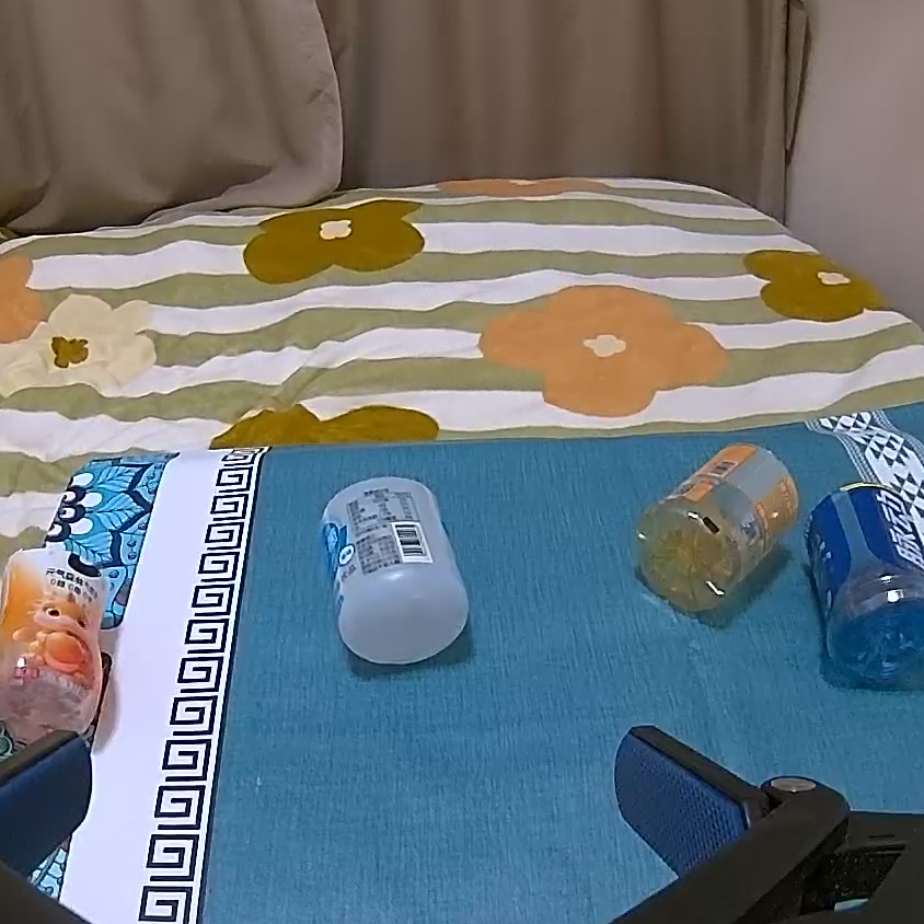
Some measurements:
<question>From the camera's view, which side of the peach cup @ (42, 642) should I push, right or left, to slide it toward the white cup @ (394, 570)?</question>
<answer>Left</answer>
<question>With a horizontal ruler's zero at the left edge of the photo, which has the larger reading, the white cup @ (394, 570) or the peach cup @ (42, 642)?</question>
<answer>The white cup</answer>
